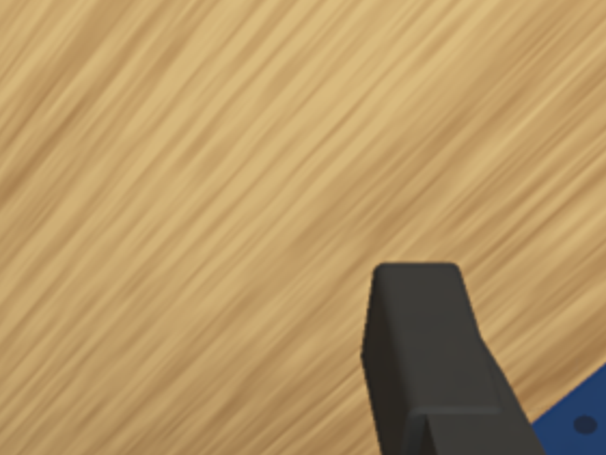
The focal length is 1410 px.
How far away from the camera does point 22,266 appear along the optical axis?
0.891 feet

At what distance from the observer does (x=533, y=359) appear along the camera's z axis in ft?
0.867

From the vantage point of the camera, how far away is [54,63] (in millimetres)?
250

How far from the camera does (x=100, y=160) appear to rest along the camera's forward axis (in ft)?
0.846

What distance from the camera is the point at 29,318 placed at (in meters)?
0.277

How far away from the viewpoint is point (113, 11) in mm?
243
